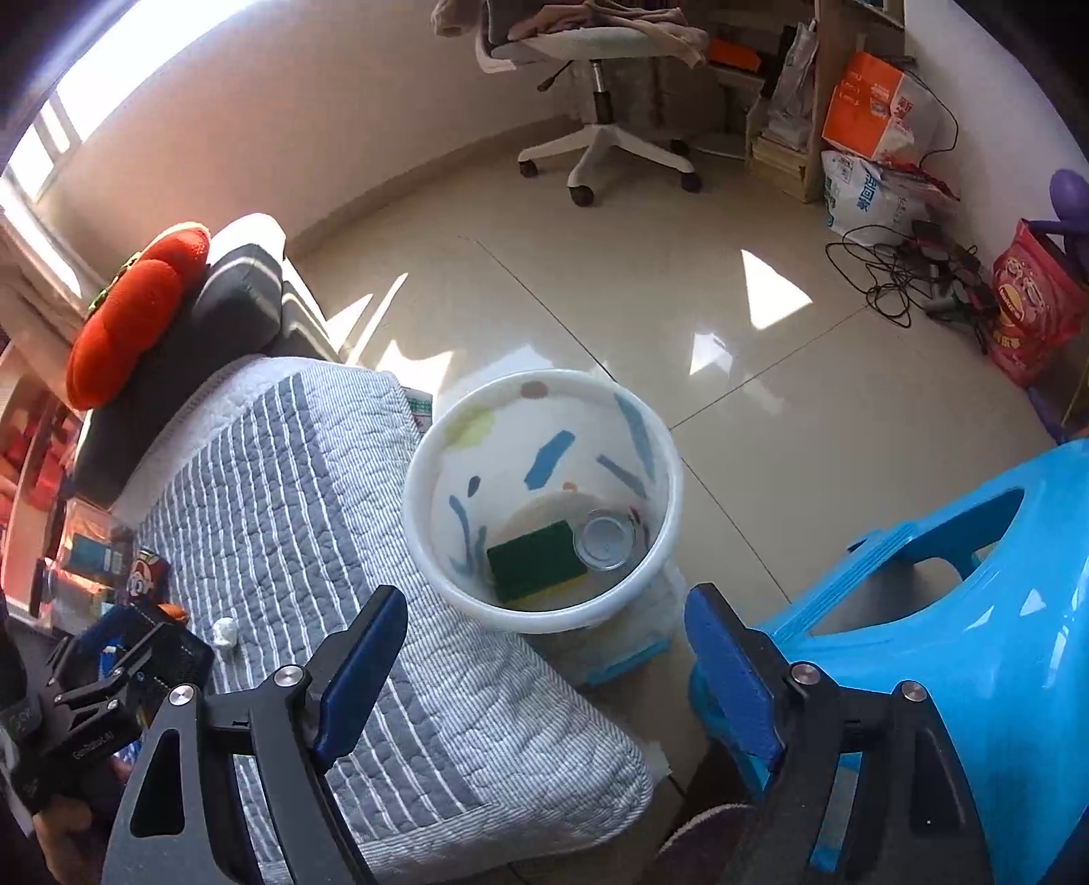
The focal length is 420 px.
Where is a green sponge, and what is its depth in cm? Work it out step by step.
Position in the image: (533, 559)
Edge pixels: (494, 580), (573, 549)
Apparent size = √((573 − 494)² + (580 − 549)²) = 85 px
True size ≈ 8.1 cm
Depth = focal length × true size / apparent size = 420 × 8.1 / 85 = 40.0 cm
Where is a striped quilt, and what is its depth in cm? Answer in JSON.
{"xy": [286, 517], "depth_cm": 34.6}
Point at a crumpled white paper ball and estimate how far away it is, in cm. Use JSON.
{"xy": [224, 632], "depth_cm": 28.6}
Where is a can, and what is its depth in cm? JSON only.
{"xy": [604, 542], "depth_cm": 40.9}
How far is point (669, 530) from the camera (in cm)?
23.9
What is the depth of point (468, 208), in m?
1.062
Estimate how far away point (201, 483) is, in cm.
39.3
